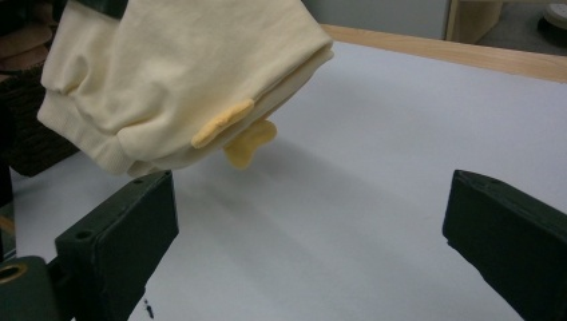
Operator: For this photo, is pixel [46, 117] or pixel [405, 103] closer to the camera?
Robot: Pixel [46, 117].
Operator: Report the depth value at pixel [246, 153].
Robot: 22.9 centimeters.
Operator: What's the distance to pixel [375, 88] from the camera position?
Robot: 35.4 centimeters.
Operator: Along the viewing direction, how far away is pixel [488, 95]?
Robot: 29.8 centimeters.
